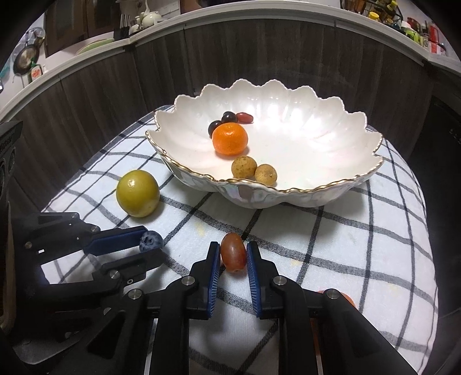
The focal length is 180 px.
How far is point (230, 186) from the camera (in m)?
0.108
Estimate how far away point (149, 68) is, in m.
0.667
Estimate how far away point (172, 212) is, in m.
0.177
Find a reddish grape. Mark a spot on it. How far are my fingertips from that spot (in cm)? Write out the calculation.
Where the fingertips would meet: pixel (234, 247), depth ≈ 12.9 cm
Reddish grape: pixel (233, 252), depth ≈ 11.4 cm
Ahead = object depth − fingertip depth = 11.4 − 12.9 = -1.5 cm
Right of the fingertips ≈ 0.0 cm
Down from the fingertips ≈ -0.1 cm
Distance = √(ahead² + right² + down²) = √((-1.5)² + 0.0² + (-0.1)²) = 1.5 cm
